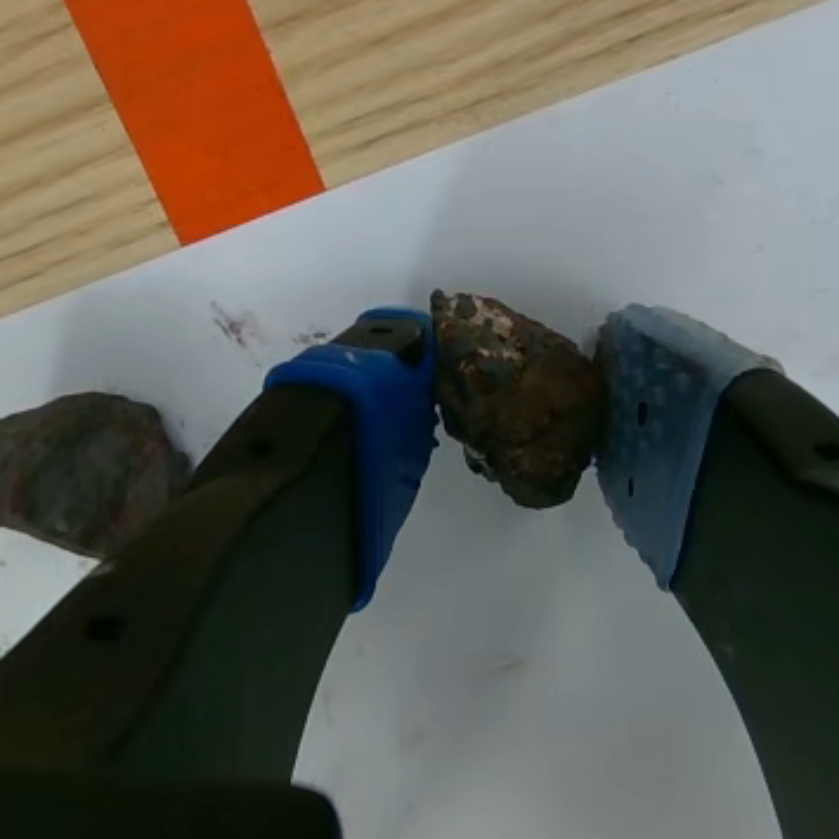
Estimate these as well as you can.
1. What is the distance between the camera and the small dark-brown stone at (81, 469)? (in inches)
4.4 inches
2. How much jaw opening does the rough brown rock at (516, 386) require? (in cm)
2.2 centimetres
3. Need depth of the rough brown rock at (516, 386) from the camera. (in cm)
12.3 centimetres
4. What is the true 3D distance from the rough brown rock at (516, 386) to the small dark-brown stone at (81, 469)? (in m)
0.055 metres
